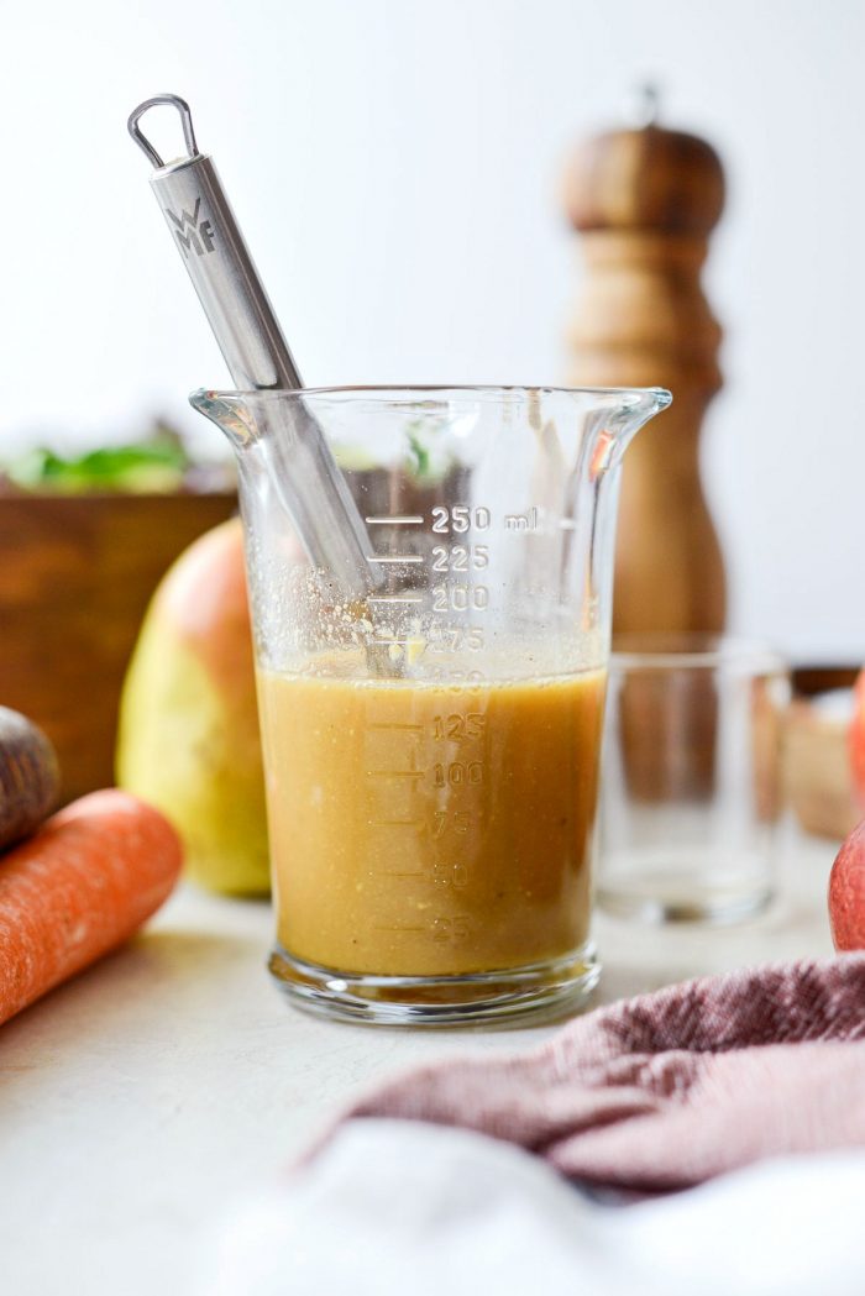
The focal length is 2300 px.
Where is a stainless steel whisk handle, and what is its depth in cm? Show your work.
Location: (218, 258)
Edge pixels: (148, 100), (272, 388)
Span in pixels = √((272 - 148)² + (388 - 100)²) = 314 px
Real span ≈ 6.1 cm
Depth = focal length · real span / span in pixels = 2300 · 6.1 / 314 = 44.7 cm
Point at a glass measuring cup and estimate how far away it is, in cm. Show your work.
Location: (436, 693)
Edge pixels: (425, 1021), (441, 388)
Span in pixels = √((441 - 425)² + (1021 - 388)²) = 633 px
Real span ≈ 12.5 cm
Depth = focal length · real span / span in pixels = 2300 · 12.5 / 633 = 45.4 cm
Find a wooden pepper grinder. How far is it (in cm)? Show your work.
Location: (651, 347)
Edge pixels: (648, 90), (671, 628)
Span in pixels = √((671 - 648)² + (628 - 90)²) = 538 px
Real span ≈ 15.9 cm
Depth = focal length · real span / span in pixels = 2300 · 15.9 / 538 = 68.0 cm
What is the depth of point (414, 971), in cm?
45.6
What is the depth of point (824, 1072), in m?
0.38
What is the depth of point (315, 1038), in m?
0.46
